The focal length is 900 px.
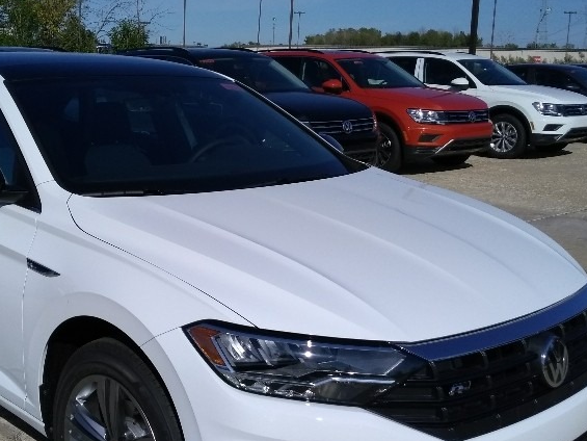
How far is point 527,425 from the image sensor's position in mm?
2766

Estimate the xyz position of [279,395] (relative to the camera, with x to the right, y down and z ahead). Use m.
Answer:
(-0.04, 0.49, 2.50)

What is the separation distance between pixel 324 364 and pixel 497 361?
0.54 m

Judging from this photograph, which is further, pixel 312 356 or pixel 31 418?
pixel 31 418

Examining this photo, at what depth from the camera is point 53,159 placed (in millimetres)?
3384

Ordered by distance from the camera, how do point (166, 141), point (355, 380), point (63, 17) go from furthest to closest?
point (63, 17), point (166, 141), point (355, 380)

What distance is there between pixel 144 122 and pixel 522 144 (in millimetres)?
12593

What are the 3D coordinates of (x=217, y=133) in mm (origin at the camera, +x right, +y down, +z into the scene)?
(-350, -399, 4112)

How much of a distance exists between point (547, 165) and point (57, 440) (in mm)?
12792

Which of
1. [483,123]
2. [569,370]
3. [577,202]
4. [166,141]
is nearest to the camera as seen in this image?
[569,370]

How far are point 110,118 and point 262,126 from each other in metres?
0.87

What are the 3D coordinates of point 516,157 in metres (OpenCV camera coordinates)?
(3.80, -1.07, 15.86)

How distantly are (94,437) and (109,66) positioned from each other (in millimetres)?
1965

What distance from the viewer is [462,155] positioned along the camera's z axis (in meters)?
13.7

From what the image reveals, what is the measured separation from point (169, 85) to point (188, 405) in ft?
6.89

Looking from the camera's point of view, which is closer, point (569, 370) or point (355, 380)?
point (355, 380)

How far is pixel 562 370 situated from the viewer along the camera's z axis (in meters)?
2.91

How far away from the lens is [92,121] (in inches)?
146

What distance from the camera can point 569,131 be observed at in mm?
15603

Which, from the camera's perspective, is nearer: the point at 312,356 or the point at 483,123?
the point at 312,356

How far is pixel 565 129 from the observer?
50.8 ft

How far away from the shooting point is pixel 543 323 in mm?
2884

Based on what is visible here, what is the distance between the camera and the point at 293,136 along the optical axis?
4456 millimetres
